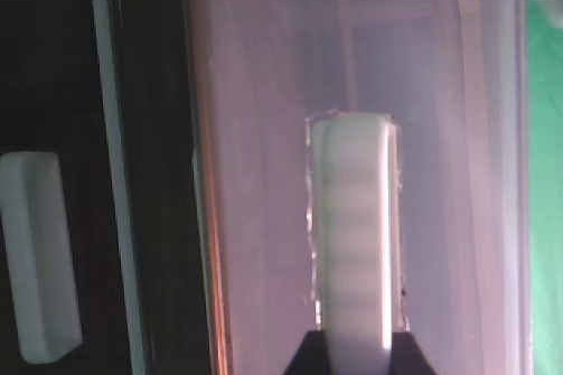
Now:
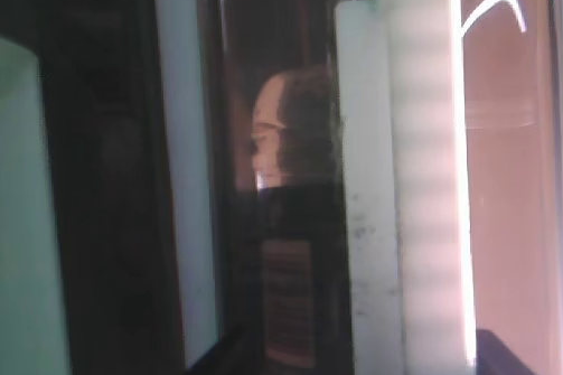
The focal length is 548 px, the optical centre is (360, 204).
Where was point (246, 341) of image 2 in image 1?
on the gripper
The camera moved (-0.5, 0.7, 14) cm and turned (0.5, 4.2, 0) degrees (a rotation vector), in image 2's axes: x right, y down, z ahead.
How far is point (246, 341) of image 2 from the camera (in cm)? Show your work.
Match in image 1: it moves with the camera, so can't triangulate
Estimated depth ≈ 10.7 cm
